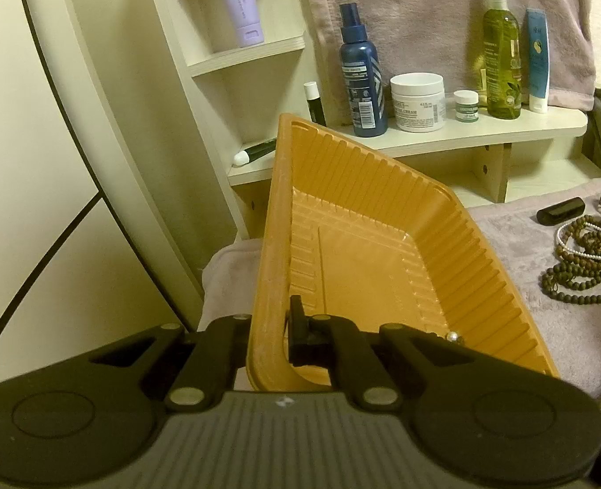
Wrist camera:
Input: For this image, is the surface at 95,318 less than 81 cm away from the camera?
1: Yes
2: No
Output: 1
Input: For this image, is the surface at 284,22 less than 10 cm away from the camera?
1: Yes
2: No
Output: 2
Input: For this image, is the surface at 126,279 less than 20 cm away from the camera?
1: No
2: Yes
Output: 1
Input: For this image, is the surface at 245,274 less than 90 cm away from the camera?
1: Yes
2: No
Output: 1
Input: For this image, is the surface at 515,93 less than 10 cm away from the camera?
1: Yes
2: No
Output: 2
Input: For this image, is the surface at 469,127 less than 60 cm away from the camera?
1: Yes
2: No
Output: 1
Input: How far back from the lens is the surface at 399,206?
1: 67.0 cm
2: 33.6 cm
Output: 2
